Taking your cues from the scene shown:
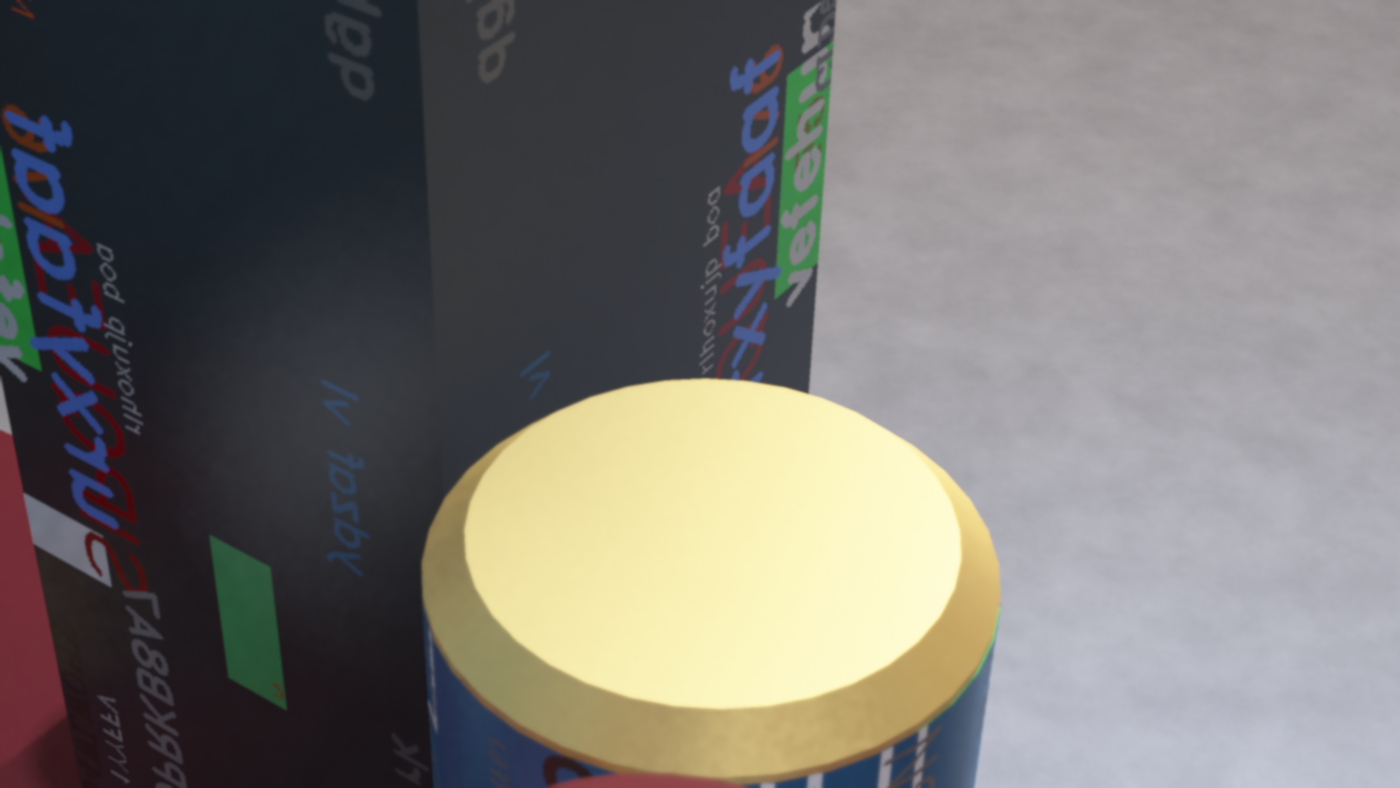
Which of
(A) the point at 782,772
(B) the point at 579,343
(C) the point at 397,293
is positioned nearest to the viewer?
(A) the point at 782,772

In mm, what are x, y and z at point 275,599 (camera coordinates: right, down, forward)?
(-49, 24, 272)

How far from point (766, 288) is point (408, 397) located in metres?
0.07

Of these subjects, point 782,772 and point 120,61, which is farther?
point 120,61

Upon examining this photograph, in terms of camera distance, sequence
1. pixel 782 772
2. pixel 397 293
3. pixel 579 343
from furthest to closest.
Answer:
pixel 579 343
pixel 397 293
pixel 782 772

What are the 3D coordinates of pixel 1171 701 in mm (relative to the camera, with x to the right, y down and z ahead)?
(311, 203, 1549)

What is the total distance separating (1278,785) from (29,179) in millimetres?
1340

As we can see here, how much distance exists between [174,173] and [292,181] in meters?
0.02

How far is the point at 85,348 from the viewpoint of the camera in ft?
0.88

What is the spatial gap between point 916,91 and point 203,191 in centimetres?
195.6

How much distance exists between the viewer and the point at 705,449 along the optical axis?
0.729 ft

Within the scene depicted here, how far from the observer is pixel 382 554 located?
0.26 meters

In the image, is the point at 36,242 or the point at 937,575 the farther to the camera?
the point at 36,242

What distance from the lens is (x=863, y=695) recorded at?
0.20 metres

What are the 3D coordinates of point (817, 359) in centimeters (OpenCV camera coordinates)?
(9.2, -2.7, 183.5)

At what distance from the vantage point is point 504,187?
23.1cm

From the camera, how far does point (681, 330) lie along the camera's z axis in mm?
274

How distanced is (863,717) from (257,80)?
0.09m

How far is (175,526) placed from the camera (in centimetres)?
27.7

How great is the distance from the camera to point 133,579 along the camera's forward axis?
0.29 metres

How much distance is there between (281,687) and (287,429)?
0.140ft

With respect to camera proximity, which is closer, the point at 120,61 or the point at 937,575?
the point at 937,575

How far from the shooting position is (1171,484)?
172.6 centimetres
